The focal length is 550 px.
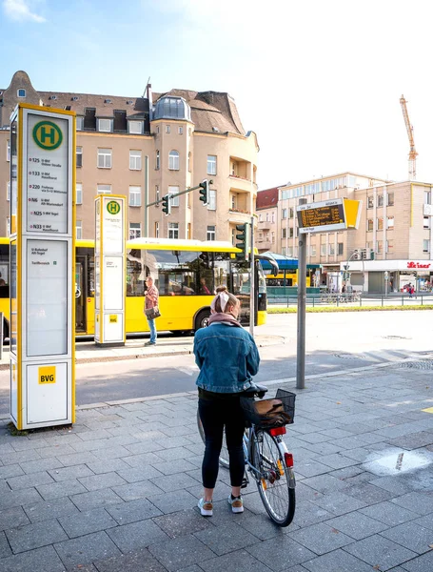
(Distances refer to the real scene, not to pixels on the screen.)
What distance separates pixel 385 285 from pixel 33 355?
6756 centimetres

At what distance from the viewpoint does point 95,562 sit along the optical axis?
346 cm

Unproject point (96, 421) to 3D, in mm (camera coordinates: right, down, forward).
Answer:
(-1502, 1698, 6918)

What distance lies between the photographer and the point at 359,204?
27.7 feet

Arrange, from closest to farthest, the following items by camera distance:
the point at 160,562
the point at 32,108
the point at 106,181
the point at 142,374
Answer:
1. the point at 160,562
2. the point at 32,108
3. the point at 142,374
4. the point at 106,181

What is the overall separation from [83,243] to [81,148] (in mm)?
33082

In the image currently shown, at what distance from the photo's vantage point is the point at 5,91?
47.8m

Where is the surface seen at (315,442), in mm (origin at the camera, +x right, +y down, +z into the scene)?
(1083, 1713, 6043)

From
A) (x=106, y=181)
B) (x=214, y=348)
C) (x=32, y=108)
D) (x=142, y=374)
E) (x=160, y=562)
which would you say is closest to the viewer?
(x=160, y=562)

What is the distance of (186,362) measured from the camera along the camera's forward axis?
1238 cm

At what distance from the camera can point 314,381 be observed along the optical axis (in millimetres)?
9719

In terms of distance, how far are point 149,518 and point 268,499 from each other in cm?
90

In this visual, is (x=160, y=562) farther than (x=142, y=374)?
No

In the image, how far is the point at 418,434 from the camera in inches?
252

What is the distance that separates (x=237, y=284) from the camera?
1875 cm

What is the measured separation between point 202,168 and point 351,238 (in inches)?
1500

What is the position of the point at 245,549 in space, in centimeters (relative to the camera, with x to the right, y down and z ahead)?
(19, 174, 366)

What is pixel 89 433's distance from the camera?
6398mm

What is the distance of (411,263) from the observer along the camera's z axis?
229 ft

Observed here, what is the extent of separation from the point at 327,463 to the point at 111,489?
6.86 feet

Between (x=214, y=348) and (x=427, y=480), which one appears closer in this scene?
(x=214, y=348)

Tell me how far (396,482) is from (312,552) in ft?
5.21

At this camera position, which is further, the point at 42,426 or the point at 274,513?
the point at 42,426
